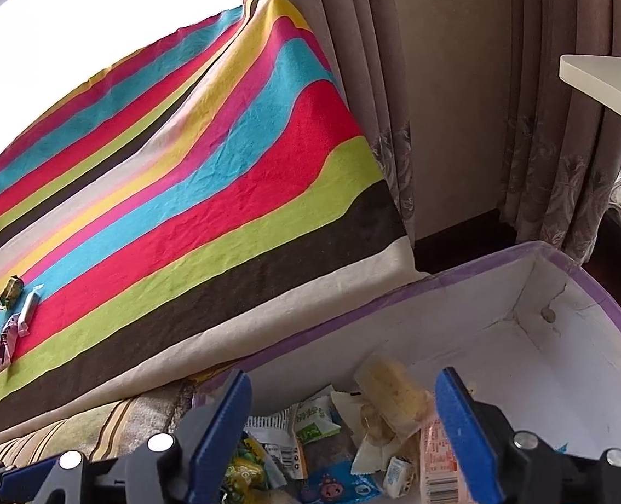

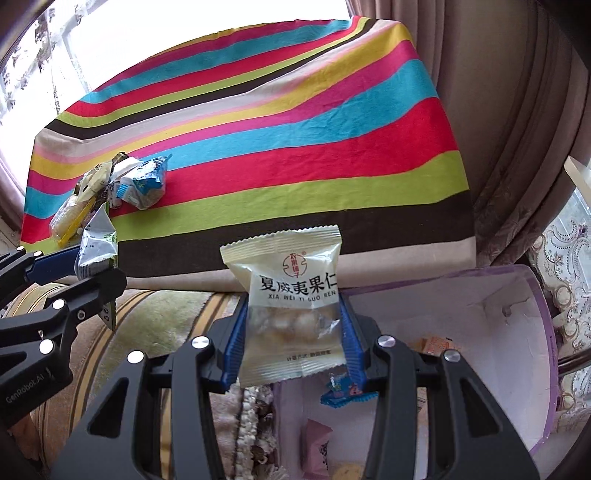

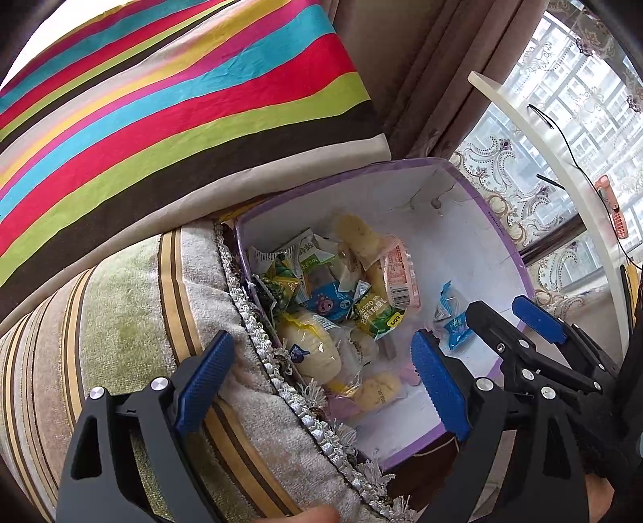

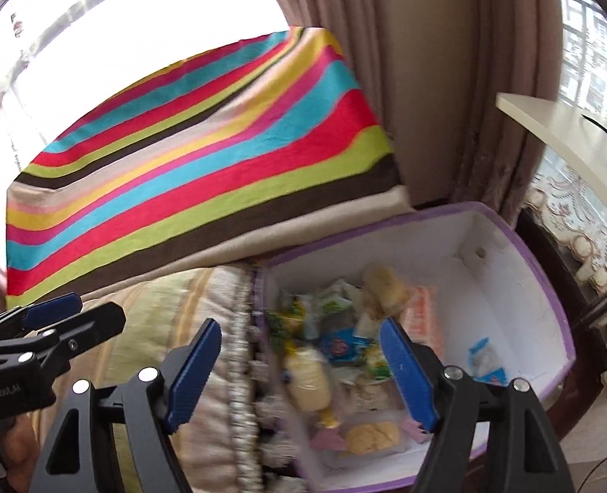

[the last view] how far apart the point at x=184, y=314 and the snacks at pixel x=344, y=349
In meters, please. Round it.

0.19

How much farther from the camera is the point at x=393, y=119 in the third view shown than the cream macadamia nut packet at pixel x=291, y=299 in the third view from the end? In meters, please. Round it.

0.69

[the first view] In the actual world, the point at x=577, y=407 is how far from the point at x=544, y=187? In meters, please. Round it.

0.59

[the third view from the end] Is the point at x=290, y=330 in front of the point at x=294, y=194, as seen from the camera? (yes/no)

yes

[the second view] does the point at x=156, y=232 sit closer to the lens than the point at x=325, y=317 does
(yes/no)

no

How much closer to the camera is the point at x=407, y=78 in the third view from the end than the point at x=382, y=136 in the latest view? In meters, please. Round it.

0.10

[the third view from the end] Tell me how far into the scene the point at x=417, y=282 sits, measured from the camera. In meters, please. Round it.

0.18

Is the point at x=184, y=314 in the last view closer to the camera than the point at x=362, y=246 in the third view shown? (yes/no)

yes

